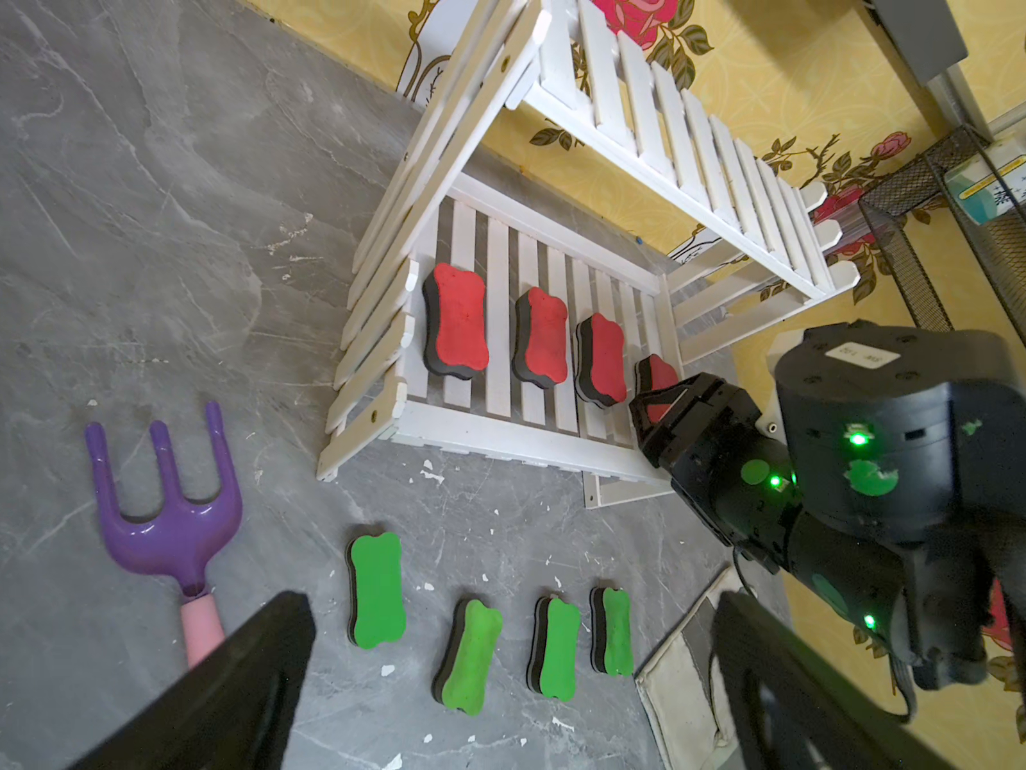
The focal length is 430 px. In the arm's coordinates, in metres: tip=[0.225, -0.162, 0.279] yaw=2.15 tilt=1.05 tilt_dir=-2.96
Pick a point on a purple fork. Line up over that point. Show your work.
Purple fork: pixel (180, 538)
Where the gripper would land: (287, 605)
Offset right in the picture ≈ -0.072 m
Offset up in the picture ≈ 0.036 m
Picture right, in the arm's axes = (cos(yaw), sin(yaw)) = (cos(2.15), sin(2.15)) = (-0.547, 0.837)
Picture up, in the arm's axes = (-sin(yaw), cos(yaw)) = (-0.837, -0.547)
Move = offset right · picture right + offset up · picture up = -0.072 · (-0.547, 0.837) + 0.036 · (-0.837, -0.547) = (0.009, -0.080) m
Target = tip + move = (0.225, -0.162) + (0.009, -0.080) = (0.234, -0.242) m
Length of the move = √(0.009² + (-0.080)²) = 0.081 m
Lined up to begin with (within 0.02 m)? 0.081 ≥ 0.02, so no
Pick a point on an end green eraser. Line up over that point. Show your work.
End green eraser: pixel (612, 602)
Where the gripper would land: (287, 605)
Offset right in the picture ≈ 0.302 m
Offset up in the picture ≈ 0.001 m
Picture right, in the arm's axes = (cos(yaw), sin(yaw)) = (cos(2.15), sin(2.15)) = (-0.547, 0.837)
Picture up, in the arm's axes = (-sin(yaw), cos(yaw)) = (-0.837, -0.547)
Move = offset right · picture right + offset up · picture up = 0.302 · (-0.547, 0.837) + 0.001 · (-0.837, -0.547) = (-0.166, 0.252) m
Target = tip + move = (0.225, -0.162) + (-0.166, 0.252) = (0.059, 0.090) m
Length of the move = √((-0.166)² + 0.252²) = 0.302 m
Lined up to begin with (within 0.02 m)? 0.302 ≥ 0.02, so no
